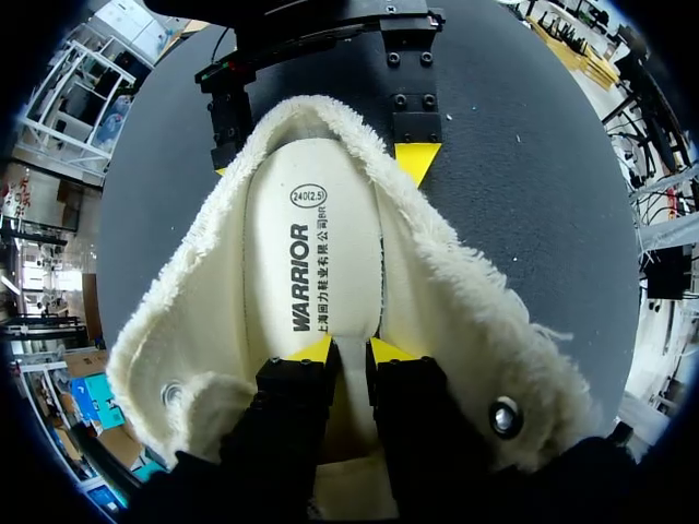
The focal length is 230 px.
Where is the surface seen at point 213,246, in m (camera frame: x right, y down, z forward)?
(-0.051, -0.004, 0.074)

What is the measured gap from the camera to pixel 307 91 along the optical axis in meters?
0.135

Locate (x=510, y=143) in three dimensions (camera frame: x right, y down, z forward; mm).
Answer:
(101, -72, 109)

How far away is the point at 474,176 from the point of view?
0.112m

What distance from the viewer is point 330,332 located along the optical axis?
106mm

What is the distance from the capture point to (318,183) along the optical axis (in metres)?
0.103

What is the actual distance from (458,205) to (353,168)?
0.194 ft

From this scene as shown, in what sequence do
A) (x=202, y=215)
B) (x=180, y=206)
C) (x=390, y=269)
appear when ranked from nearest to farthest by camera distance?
(x=202, y=215)
(x=390, y=269)
(x=180, y=206)

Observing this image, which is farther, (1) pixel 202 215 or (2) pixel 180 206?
(2) pixel 180 206

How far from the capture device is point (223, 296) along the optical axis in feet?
0.283

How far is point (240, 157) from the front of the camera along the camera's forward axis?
8.7 cm

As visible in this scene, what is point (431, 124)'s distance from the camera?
0.259 ft

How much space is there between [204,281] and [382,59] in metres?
0.185

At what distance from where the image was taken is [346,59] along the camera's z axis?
13.2 centimetres

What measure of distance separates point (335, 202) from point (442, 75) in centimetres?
12.9

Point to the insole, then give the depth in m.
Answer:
(327, 251), 0.106 m

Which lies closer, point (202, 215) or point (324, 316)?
point (202, 215)

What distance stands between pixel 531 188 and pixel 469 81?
0.294 ft
